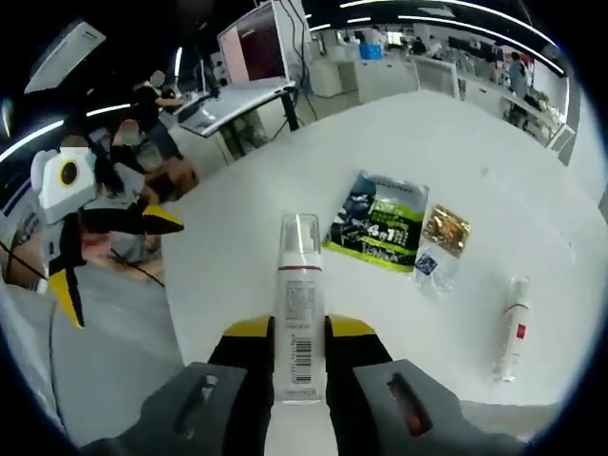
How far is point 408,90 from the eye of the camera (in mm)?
1646

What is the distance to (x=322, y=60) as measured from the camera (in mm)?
2476

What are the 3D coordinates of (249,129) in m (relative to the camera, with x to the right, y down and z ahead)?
(-0.512, -0.981, 1.788)

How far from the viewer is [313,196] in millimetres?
314

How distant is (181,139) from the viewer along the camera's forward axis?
1367mm

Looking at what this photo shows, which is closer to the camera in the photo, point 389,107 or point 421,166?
point 421,166

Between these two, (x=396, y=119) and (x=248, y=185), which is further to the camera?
(x=396, y=119)

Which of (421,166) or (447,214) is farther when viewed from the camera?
(421,166)

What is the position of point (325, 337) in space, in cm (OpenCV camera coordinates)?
(1.3, 6.0, 9.9)

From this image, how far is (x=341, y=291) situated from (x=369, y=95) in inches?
113.99

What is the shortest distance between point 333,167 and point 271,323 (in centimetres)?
31.0

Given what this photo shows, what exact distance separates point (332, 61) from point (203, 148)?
8.373ft

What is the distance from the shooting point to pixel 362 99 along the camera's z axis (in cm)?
236.3

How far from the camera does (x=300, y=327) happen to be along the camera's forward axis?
3.91 inches

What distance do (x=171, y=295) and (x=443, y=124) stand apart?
2.382ft

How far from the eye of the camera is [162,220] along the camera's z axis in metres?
0.163

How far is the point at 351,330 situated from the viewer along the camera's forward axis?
0.285 ft
